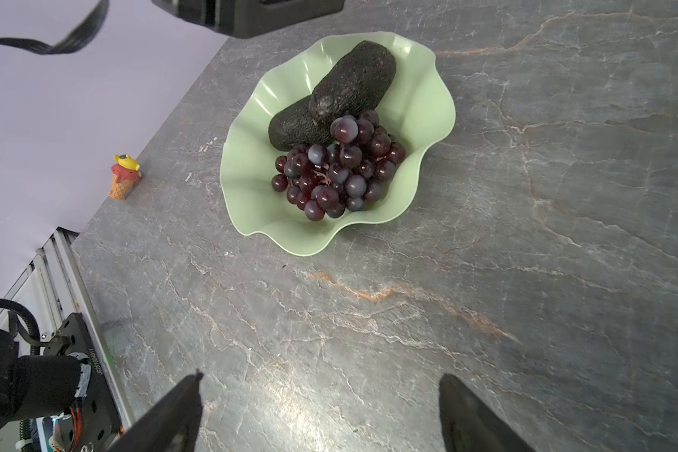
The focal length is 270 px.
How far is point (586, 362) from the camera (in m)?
0.174
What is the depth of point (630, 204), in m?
0.193
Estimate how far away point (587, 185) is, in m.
0.207
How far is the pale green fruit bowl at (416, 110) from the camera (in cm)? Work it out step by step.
Actual span ≈ 21.7 cm
Edges: (222, 189), (447, 89)
Span in the image = √((447 - 222)² + (189 - 89)²) = 246 px
Depth = focal length × actual span / span in the image = 270 × 21.7 / 246 = 23.8 cm
